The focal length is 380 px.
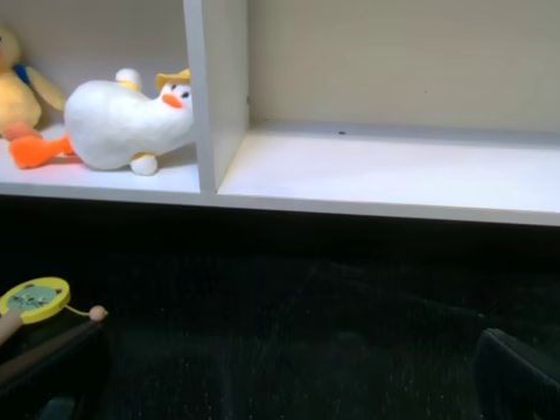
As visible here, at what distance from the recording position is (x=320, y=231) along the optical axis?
428 mm

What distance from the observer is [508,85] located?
43.4 cm

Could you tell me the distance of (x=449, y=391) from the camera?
0.844 feet

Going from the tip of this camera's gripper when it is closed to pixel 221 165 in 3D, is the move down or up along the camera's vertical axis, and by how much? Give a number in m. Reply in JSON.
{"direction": "up", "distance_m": 0.069}

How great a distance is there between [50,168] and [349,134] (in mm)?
305

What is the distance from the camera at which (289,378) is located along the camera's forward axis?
0.878 ft

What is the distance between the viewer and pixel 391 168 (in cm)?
36.1

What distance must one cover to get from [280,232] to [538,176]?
0.260m

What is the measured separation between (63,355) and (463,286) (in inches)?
13.67

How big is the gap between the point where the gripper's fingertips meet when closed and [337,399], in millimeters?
185

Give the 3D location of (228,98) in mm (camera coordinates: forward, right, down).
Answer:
(339, -45, -98)

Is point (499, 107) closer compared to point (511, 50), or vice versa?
point (511, 50)

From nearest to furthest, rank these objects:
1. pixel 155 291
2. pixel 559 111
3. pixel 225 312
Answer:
pixel 225 312, pixel 155 291, pixel 559 111

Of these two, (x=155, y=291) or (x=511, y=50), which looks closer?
(x=155, y=291)

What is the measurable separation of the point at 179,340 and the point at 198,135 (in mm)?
157

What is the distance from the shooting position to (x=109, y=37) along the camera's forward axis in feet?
1.371

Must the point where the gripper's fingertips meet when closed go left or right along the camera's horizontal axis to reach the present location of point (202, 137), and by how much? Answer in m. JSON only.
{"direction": "left", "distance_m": 0.061}

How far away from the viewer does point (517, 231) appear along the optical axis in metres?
0.425

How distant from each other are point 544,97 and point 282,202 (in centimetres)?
35.5

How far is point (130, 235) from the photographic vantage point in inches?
16.66

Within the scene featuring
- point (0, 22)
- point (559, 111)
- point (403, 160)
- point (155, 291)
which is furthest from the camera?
point (559, 111)

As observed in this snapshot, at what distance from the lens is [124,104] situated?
0.319m

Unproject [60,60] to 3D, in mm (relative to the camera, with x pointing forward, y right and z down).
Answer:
(432, -244, -167)

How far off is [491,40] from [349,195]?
0.269 metres

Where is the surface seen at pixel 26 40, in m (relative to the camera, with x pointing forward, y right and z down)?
(0.422, -0.275, -0.184)

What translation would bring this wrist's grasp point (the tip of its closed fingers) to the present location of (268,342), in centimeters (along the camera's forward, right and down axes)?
(19.6, -1.2, 7.1)
